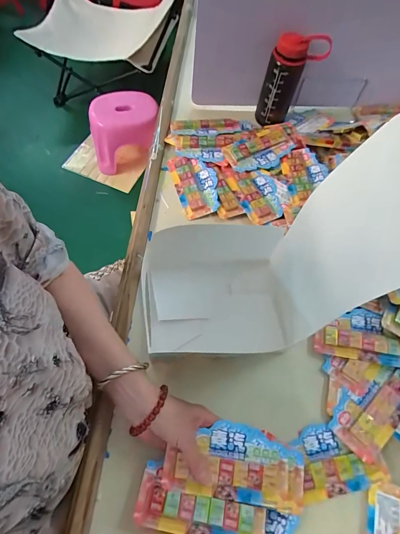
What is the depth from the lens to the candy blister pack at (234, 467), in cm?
37.5
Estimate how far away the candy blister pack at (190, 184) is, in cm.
59.7
